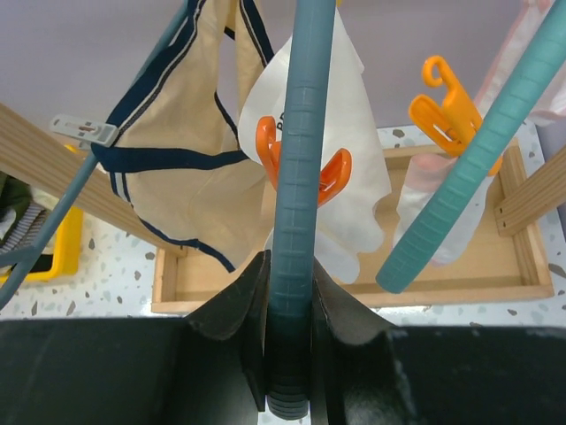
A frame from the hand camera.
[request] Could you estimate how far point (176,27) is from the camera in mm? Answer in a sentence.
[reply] Point (176,27) sits about 218 mm away.
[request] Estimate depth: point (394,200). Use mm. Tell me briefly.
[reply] 573 mm from the camera.
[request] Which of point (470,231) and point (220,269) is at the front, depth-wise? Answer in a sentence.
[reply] Point (470,231) is nearer the lens.
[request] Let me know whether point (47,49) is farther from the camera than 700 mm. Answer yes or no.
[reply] no
